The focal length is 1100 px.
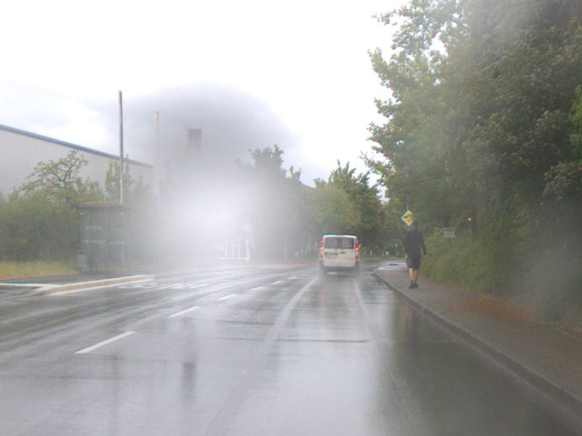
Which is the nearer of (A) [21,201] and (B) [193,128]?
(A) [21,201]

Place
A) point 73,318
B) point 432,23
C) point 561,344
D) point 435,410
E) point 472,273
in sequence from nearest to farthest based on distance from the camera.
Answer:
point 435,410
point 561,344
point 472,273
point 432,23
point 73,318

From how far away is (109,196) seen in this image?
51.7 meters

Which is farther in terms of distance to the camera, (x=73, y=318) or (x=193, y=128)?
(x=193, y=128)

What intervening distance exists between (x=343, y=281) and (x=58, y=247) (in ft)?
43.5

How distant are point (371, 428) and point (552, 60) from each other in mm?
9010

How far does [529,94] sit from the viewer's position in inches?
622

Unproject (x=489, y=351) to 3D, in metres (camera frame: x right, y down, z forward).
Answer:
(2.60, 1.67, 14.26)

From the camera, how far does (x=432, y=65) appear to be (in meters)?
43.5

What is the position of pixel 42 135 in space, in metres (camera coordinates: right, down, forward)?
(-11.43, -3.61, 51.21)

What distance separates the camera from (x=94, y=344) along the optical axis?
14548 millimetres

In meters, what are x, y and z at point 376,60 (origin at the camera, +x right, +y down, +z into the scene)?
(3.37, -5.93, 43.49)

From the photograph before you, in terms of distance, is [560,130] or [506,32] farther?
[506,32]

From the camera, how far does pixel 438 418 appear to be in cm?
896

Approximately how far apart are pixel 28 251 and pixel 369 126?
13711mm

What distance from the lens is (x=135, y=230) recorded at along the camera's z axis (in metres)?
50.8

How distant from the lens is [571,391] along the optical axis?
9.94m

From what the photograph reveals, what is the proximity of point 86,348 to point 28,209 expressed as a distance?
2759cm

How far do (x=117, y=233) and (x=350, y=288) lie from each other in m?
10.6

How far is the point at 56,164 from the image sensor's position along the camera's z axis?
45192 millimetres

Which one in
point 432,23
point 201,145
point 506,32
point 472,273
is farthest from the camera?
point 201,145

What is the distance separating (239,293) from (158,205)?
33888mm

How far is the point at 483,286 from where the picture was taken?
27.0m
